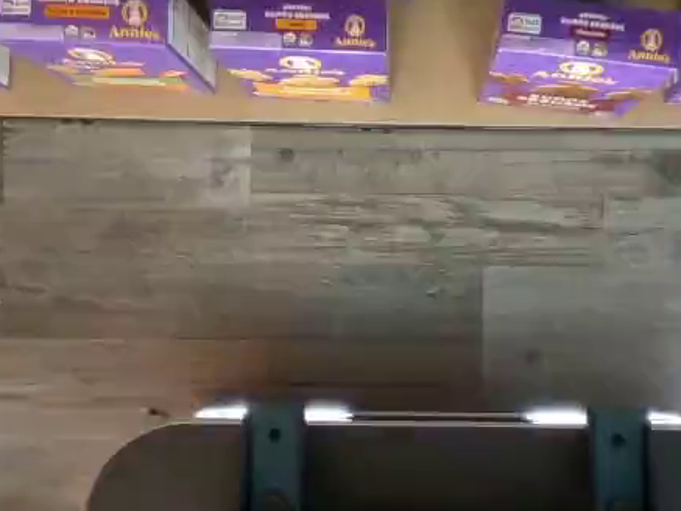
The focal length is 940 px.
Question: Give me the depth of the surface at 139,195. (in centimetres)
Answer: 101.1 centimetres

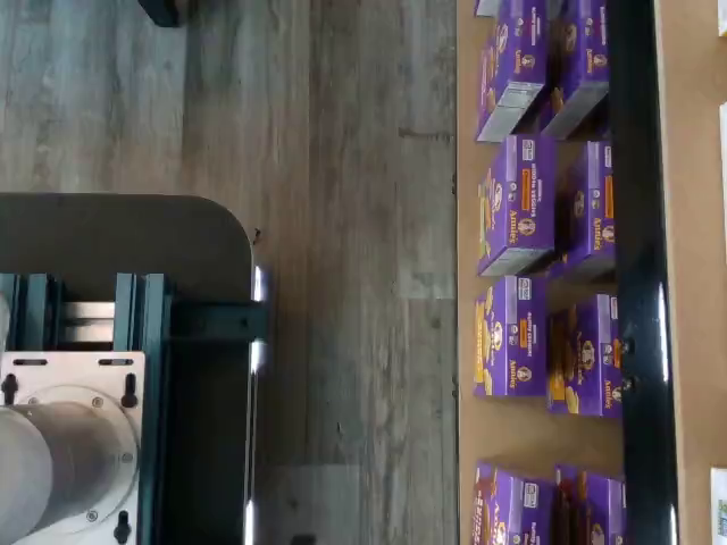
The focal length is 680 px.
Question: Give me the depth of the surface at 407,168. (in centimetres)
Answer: 106.6 centimetres

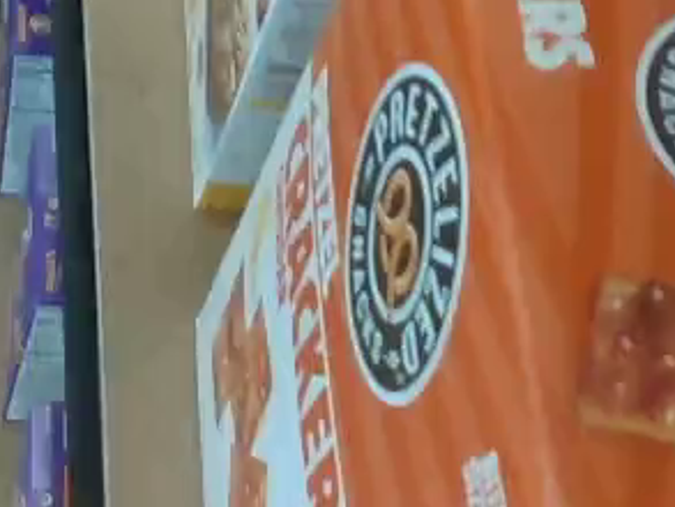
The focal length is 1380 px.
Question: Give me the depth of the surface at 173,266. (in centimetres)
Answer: 41.5 centimetres

